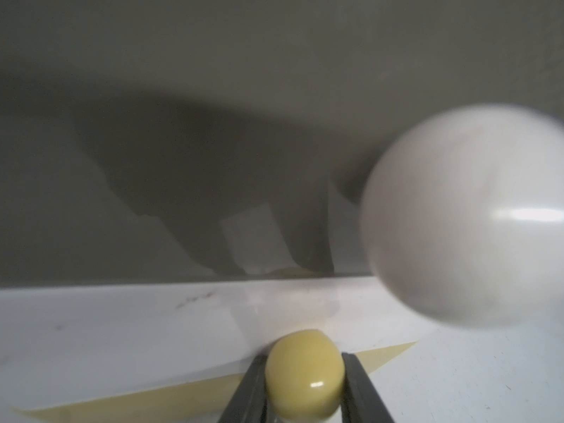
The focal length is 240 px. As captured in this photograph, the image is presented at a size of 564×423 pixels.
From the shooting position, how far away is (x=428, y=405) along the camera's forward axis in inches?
7.32

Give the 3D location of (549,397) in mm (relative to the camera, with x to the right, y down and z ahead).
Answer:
(279, 180, 220)

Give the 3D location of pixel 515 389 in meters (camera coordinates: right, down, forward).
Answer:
(0.236, 0.168, 0.216)

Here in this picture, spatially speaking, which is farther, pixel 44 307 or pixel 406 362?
pixel 406 362

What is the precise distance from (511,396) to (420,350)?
3.90 inches

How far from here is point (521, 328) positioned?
278mm

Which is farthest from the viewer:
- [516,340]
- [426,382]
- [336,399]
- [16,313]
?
[516,340]

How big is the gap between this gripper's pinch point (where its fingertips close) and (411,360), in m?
0.183

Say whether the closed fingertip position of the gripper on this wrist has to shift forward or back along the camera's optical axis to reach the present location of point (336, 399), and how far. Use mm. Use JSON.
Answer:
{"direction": "back", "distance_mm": 20}

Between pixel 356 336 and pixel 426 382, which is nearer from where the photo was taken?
pixel 356 336

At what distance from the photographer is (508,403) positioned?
0.205m

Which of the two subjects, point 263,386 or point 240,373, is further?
point 240,373

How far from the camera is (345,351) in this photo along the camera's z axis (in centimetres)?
11.1

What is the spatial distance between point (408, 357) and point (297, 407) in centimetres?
19.8

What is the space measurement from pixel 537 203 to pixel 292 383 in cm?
7.2

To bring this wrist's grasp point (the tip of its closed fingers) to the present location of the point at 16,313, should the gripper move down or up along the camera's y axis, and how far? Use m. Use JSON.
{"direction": "up", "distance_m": 0.037}

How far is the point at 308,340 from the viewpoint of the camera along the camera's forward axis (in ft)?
0.261

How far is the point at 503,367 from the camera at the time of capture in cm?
23.1

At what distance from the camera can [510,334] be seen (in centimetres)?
26.5

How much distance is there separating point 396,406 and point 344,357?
154mm

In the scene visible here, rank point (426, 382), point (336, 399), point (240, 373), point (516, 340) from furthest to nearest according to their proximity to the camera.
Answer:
1. point (516, 340)
2. point (426, 382)
3. point (240, 373)
4. point (336, 399)

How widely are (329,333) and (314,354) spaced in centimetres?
1.9

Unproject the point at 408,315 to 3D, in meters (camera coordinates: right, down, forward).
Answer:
(0.058, 0.045, 0.105)

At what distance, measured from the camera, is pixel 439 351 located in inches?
8.85

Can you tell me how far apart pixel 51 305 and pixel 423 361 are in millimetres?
271

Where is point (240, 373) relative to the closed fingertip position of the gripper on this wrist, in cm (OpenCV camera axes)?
(-2.2, 0.7, 0.4)

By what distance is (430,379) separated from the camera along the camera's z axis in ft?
0.662
